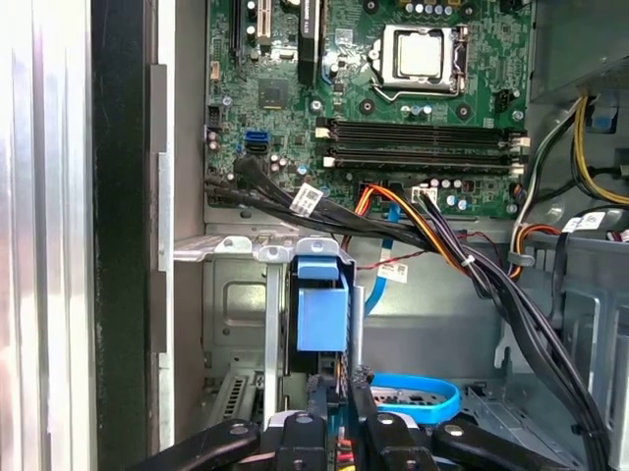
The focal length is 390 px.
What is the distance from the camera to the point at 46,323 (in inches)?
12.39

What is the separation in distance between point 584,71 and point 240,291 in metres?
0.289

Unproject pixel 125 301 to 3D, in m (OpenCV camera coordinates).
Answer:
(-0.068, 0.022, 0.141)

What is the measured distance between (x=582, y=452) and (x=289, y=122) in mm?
289

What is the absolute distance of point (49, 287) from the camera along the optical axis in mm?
312

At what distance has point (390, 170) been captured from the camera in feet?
0.966

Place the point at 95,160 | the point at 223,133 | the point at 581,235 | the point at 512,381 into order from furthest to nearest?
the point at 512,381, the point at 223,133, the point at 581,235, the point at 95,160

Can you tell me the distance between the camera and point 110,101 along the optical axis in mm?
135

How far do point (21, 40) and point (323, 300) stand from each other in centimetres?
31.9

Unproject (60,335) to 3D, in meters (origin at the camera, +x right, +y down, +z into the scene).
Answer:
(-0.207, 0.077, 0.316)

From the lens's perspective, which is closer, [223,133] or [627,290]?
[627,290]

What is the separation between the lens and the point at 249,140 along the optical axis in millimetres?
287

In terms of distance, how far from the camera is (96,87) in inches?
5.29

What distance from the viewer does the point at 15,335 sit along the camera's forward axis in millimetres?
314

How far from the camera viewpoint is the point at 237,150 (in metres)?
0.286

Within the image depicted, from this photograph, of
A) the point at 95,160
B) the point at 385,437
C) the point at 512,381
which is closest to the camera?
the point at 385,437

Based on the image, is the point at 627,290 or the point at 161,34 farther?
the point at 627,290

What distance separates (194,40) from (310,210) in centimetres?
14.3

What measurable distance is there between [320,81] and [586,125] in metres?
0.220

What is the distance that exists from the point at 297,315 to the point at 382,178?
164 millimetres

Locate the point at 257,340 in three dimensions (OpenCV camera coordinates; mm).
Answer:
(-45, 82, 318)

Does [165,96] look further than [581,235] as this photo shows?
No

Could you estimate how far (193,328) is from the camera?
0.914 ft
